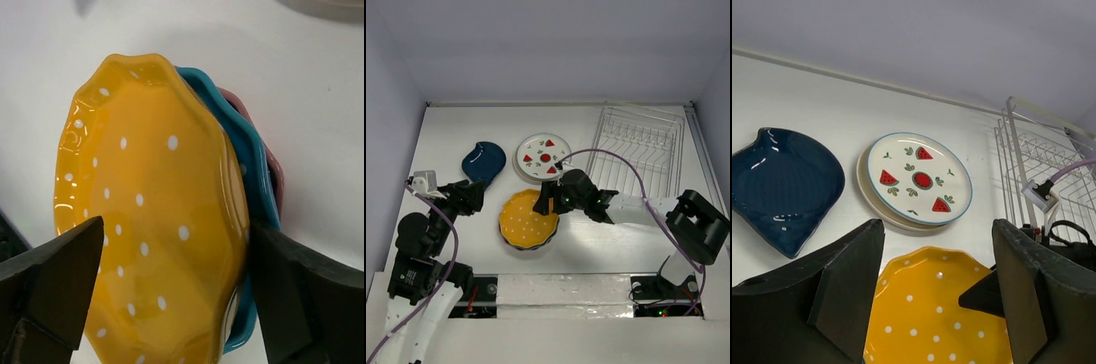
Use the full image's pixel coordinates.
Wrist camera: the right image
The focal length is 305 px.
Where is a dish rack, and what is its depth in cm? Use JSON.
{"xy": [1047, 164], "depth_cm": 82.3}
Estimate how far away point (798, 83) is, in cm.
58.5
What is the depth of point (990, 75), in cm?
80.4
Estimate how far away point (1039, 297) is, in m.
0.073
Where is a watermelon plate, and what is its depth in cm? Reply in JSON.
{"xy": [919, 179], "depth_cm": 55.6}
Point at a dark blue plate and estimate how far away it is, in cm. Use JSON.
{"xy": [780, 186], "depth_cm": 41.7}
